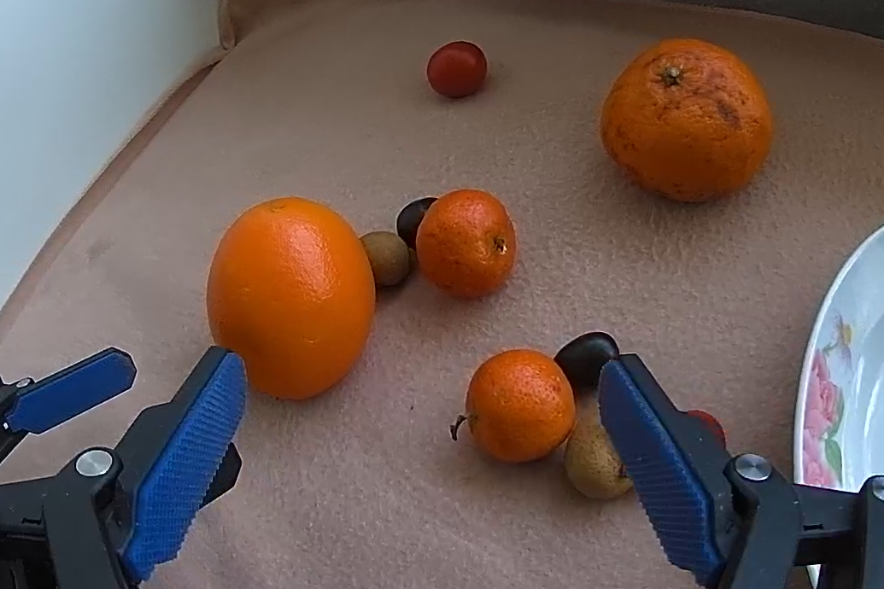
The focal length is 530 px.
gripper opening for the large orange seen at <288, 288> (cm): 6.1
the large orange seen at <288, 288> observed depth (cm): 17.1
